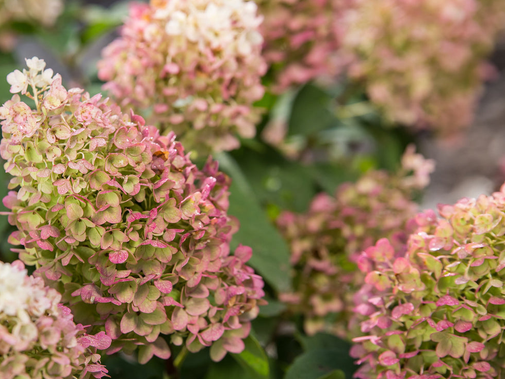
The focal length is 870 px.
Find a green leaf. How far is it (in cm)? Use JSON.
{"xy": [257, 229], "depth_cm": 43.1}
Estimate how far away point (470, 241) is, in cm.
33.0
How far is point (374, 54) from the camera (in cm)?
58.2
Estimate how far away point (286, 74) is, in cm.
49.1
